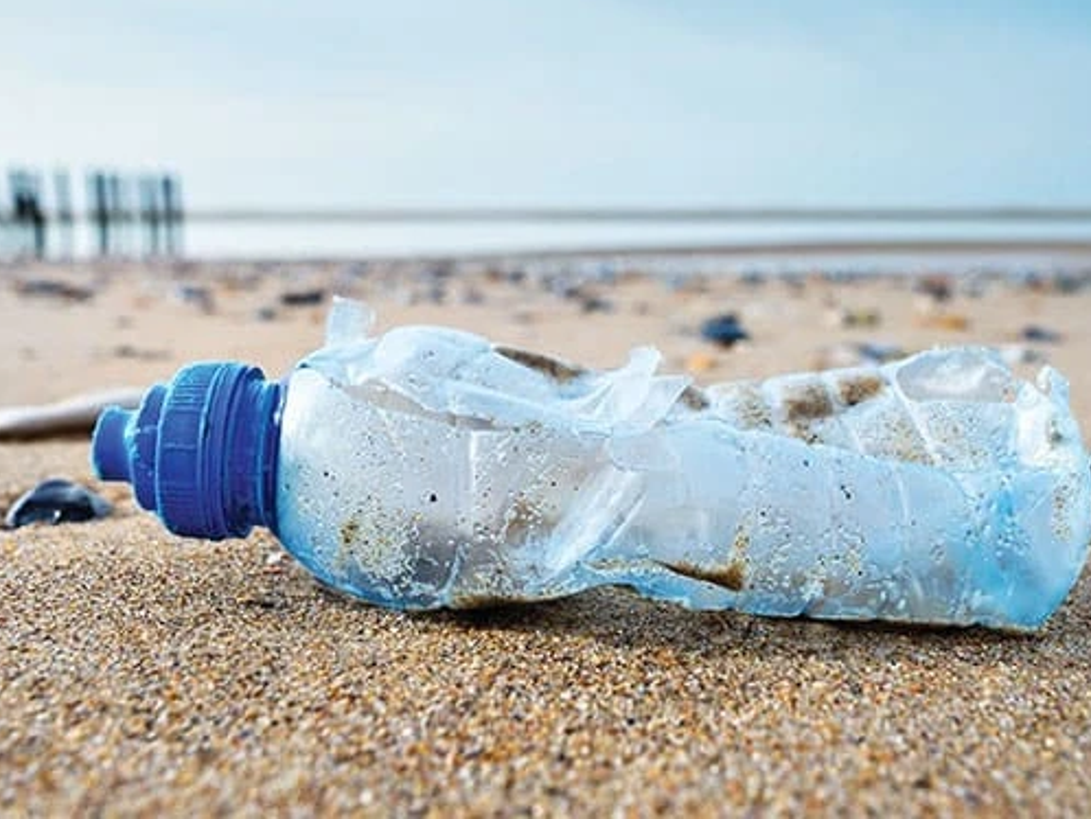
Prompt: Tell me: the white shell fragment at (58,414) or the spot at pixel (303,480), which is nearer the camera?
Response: the spot at pixel (303,480)

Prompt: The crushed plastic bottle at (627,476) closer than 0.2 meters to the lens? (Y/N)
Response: N

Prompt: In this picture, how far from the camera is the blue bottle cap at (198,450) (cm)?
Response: about 25.0 centimeters

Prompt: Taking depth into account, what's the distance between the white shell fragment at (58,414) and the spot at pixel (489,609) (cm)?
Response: about 23.6 centimeters

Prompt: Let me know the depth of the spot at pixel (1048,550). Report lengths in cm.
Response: about 26.9 centimeters

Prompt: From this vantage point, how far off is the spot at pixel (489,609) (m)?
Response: about 0.266 meters

